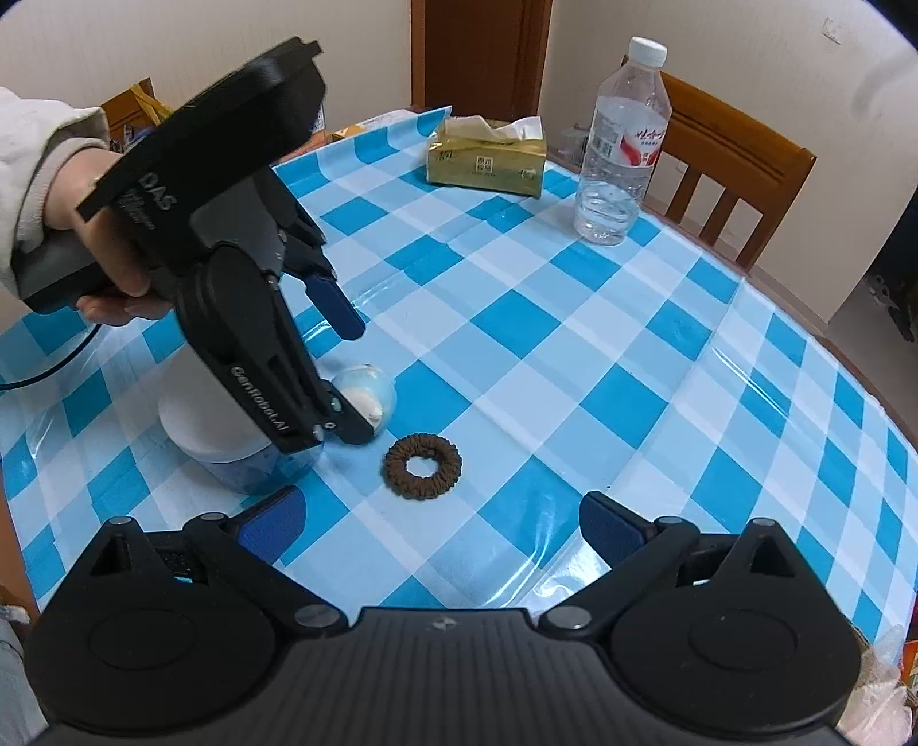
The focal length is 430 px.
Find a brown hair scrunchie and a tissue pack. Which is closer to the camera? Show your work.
Brown hair scrunchie: at (403, 482), depth ~ 25.7 cm
Tissue pack: at (470, 151), depth ~ 41.2 cm
Compare the depths: 25.7 < 41.2
Closer: brown hair scrunchie
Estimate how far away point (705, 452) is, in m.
0.28
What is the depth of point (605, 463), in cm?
27.7
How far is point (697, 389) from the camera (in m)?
0.31
